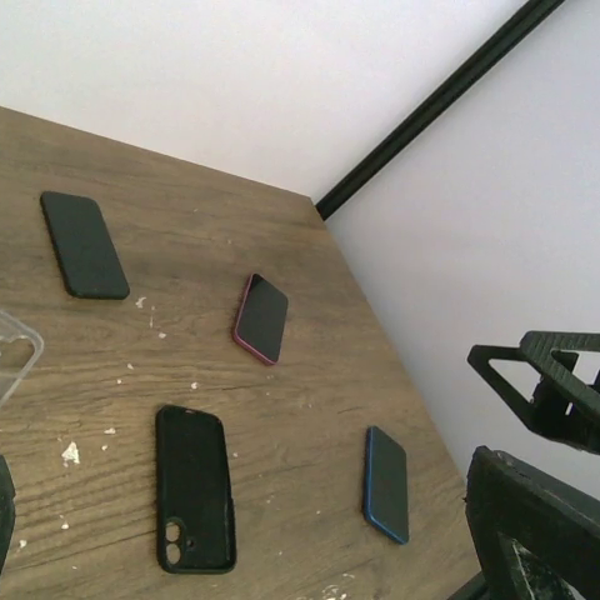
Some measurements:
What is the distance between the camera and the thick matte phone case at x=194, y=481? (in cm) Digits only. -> 46.1
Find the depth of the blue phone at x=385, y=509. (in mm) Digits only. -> 598
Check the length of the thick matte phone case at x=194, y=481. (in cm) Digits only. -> 14.9
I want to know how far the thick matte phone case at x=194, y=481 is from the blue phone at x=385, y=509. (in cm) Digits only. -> 27.5
